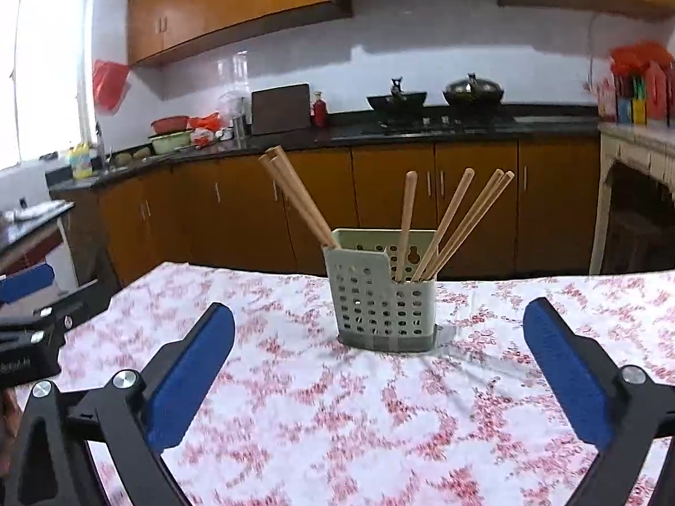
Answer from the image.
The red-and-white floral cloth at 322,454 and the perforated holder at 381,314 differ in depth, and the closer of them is the red-and-white floral cloth.
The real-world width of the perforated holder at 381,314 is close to 12.5 cm.
